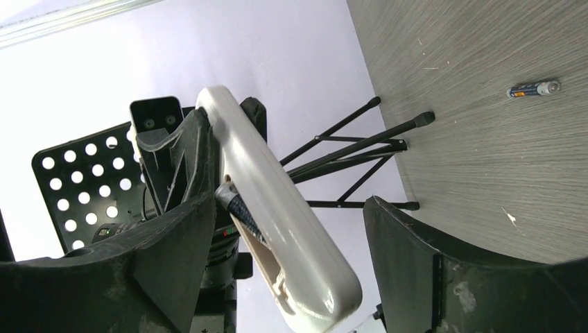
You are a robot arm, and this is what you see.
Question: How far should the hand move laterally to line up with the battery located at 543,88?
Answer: 0.192 m to the right.

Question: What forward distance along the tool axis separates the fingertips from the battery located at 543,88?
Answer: 0.109 m.

